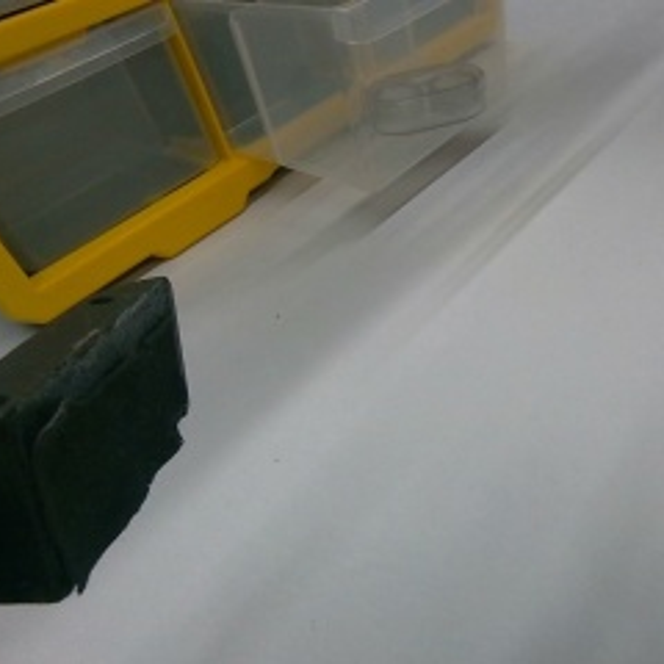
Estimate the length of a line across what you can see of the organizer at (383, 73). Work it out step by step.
Actual size ≈ 14.5 cm
Opposite edges: (217, 95), (496, 95)
Apparent size = 496 - 217 = 279 px
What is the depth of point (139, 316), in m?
0.085
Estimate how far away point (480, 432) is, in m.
0.191
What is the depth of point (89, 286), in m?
0.282
